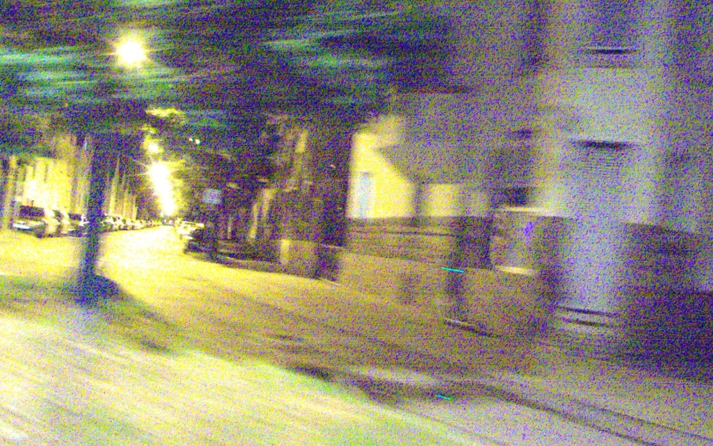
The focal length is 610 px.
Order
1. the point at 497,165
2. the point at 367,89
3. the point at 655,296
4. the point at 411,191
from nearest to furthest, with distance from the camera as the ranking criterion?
the point at 367,89 → the point at 655,296 → the point at 497,165 → the point at 411,191

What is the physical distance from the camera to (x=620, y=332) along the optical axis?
10296 millimetres

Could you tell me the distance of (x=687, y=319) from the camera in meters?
10.9

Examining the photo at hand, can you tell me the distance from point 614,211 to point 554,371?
3678 mm

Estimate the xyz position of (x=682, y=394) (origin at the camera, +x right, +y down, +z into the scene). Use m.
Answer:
(4.37, 2.21, 7.74)

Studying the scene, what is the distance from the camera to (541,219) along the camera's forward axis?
435 inches

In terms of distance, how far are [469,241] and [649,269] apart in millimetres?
3975

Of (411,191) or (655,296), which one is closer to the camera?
(655,296)

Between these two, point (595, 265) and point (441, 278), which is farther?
point (441, 278)

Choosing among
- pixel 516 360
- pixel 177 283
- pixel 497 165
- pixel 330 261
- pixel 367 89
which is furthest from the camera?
pixel 330 261

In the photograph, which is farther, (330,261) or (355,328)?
(330,261)

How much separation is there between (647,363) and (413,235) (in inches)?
259

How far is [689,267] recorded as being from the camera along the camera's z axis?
10979 millimetres

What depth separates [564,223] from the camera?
424 inches

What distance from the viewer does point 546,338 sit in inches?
421

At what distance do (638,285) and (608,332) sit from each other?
979 millimetres

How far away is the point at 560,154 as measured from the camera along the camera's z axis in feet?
35.7

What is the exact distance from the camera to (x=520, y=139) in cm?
1186

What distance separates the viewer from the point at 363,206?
63.4ft

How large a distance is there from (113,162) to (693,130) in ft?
32.6

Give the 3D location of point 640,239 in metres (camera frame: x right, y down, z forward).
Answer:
(5.03, 0.27, 10.35)

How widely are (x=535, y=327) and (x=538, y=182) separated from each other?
268 centimetres

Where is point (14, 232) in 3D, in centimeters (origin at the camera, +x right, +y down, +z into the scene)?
(-1407, 42, 2702)
